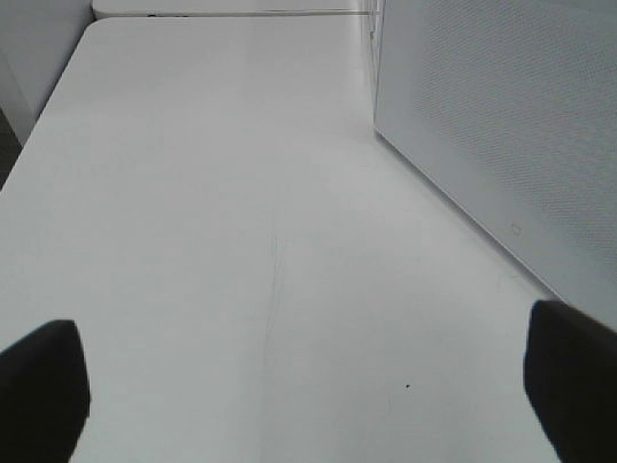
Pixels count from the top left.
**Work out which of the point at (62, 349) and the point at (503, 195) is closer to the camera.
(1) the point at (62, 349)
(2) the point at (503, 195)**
(1) the point at (62, 349)

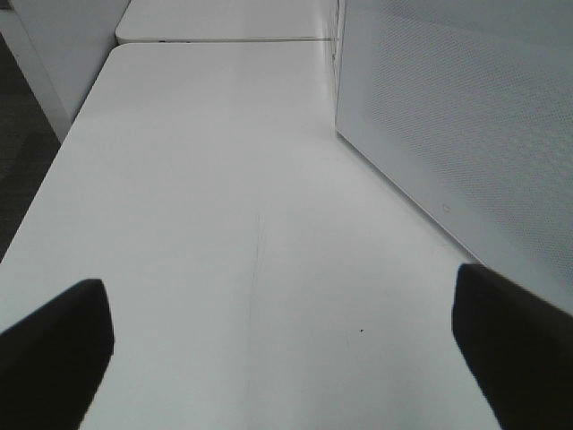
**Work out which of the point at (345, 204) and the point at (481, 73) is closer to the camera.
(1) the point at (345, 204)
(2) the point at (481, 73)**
(2) the point at (481, 73)

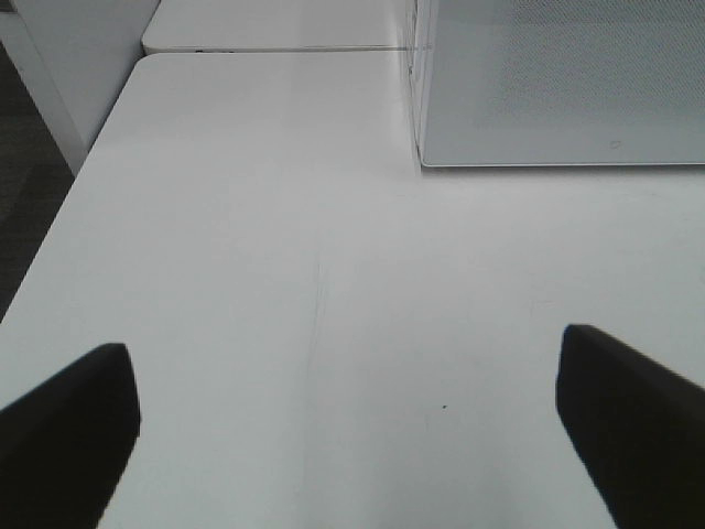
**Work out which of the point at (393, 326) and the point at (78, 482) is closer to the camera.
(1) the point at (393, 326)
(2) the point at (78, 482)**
(2) the point at (78, 482)

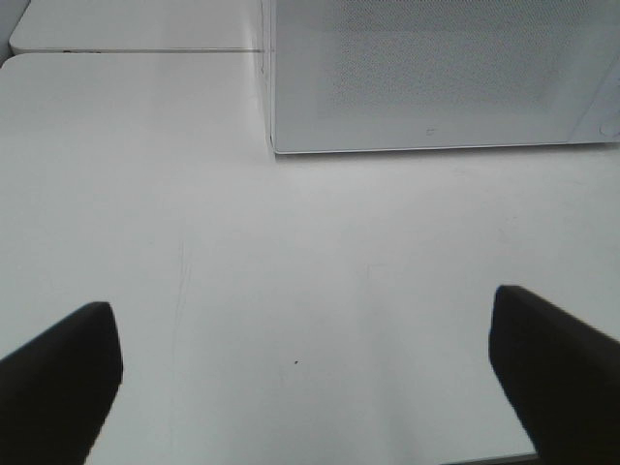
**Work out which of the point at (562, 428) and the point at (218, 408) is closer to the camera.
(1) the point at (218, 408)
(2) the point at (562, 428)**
(2) the point at (562, 428)

